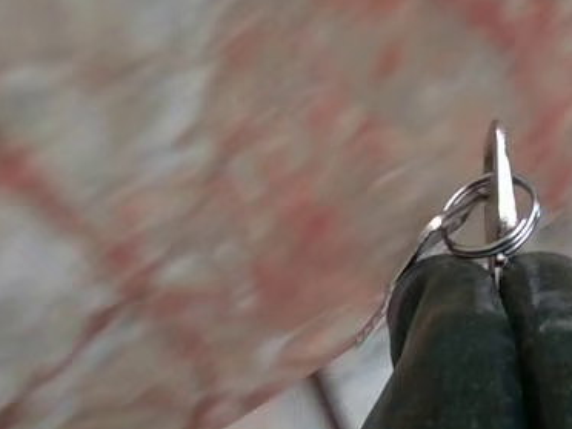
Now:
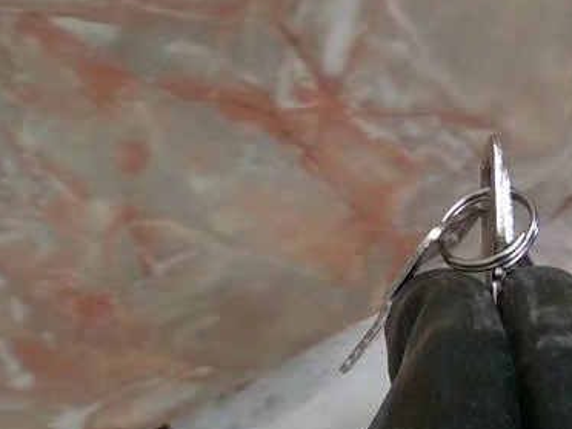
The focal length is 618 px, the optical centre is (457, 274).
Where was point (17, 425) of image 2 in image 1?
[230, 352]
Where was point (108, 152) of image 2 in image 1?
[370, 57]
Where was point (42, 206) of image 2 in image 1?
[306, 113]
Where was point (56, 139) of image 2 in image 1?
[335, 40]
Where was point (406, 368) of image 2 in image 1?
on the gripper
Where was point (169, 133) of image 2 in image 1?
[421, 37]
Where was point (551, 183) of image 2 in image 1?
out of view
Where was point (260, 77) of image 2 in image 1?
out of view
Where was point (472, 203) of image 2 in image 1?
on the gripper
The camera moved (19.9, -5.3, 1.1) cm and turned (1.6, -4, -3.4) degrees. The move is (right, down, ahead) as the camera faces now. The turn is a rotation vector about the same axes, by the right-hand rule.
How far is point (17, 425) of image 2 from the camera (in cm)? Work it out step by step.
Same point in image 1: (230, 352)
Lens distortion: small
Corrected for the turn = (230, 352) rotated by (-1.6, 4, 3.4) degrees = (272, 355)
Parallax in x = 272 - 17 = 255 px
Pixels from centre = 272 - 457 = -185 px
Depth = (focal length * move right - pixels from centre * move ahead) / parallax = (618 * 19.9 - (-185) * 1.1) / 255 = (12298.2 - (-203.5)) / 255 = 12501.7 / 255 = 49.0 cm
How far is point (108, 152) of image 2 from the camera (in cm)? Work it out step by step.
Same point in image 1: (370, 57)
Lens distortion: small
Corrected for the turn = (370, 57) rotated by (-1.6, 4, 3.4) degrees = (426, 74)
Parallax in x = 426 - 108 = 318 px
Pixels from centre = 426 - 457 = -31 px
Depth = (focal length * move right - pixels from centre * move ahead) / parallax = (618 * 19.9 - (-31) * 1.1) / 318 = (12298.2 - (-34.1)) / 318 = 12332.3 / 318 = 38.8 cm
